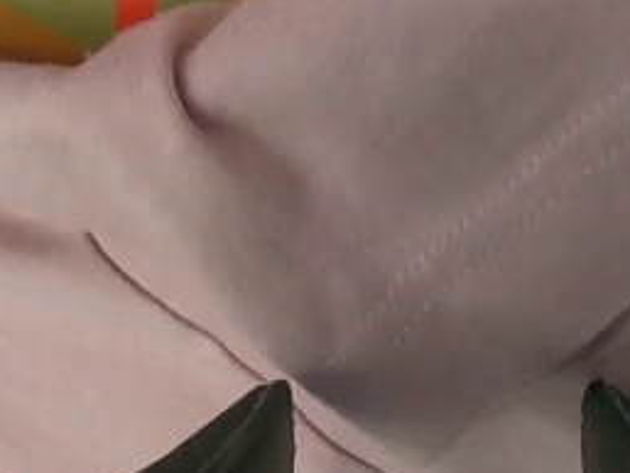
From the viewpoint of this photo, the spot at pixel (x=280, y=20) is 13.7 cm away.
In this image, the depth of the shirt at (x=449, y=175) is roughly 13.8 cm.
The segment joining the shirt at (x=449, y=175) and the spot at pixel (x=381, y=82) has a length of 1.7 cm.
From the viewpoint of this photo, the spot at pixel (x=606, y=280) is 13.5 cm away.
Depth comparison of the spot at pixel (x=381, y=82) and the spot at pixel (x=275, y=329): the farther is the spot at pixel (x=275, y=329).
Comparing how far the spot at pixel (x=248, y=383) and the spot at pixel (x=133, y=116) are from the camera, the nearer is the spot at pixel (x=133, y=116).
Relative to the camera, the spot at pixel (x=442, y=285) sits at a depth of 14.6 cm.
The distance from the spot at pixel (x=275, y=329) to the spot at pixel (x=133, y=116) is 4.0 cm.
